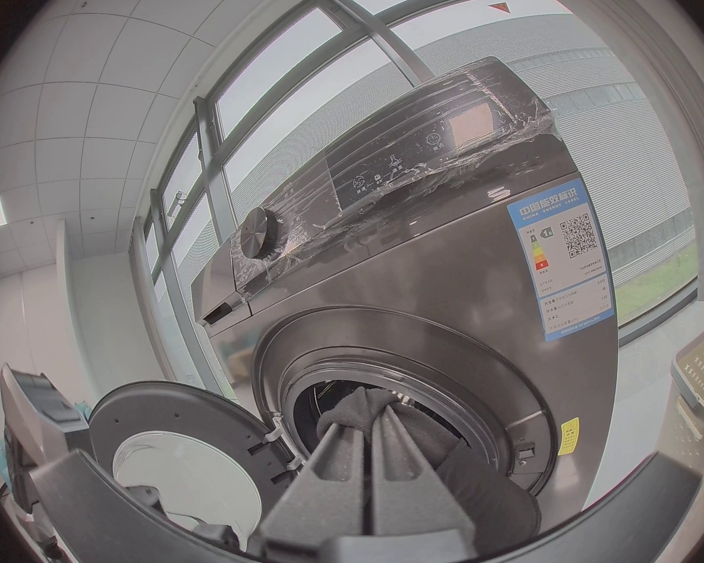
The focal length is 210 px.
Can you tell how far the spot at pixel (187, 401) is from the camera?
10.3 inches.

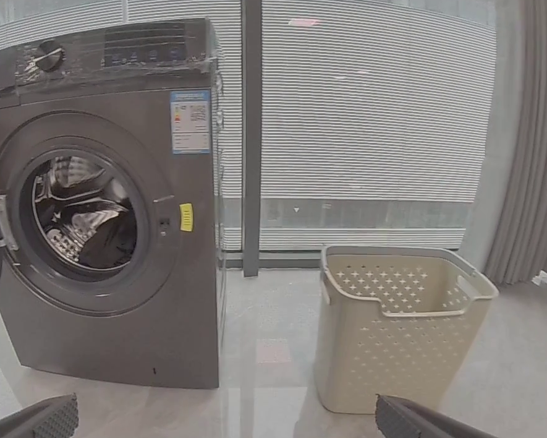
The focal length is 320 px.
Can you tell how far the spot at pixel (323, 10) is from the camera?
42.9 inches.

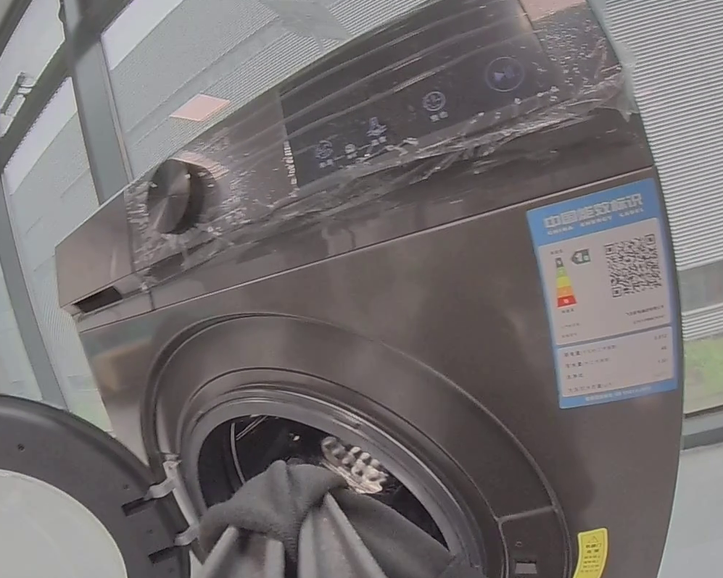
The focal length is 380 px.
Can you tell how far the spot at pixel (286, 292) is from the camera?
9.8 inches.

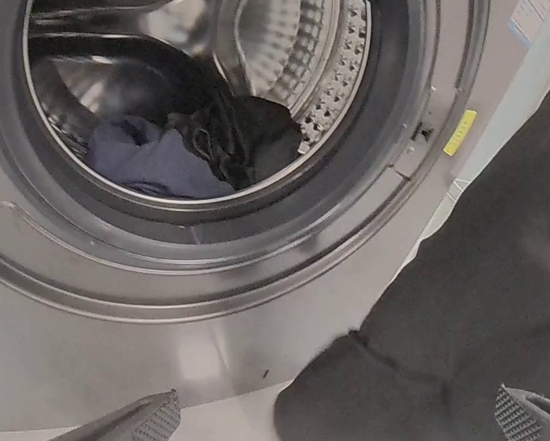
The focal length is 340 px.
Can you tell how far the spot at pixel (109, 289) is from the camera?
10.9 inches.

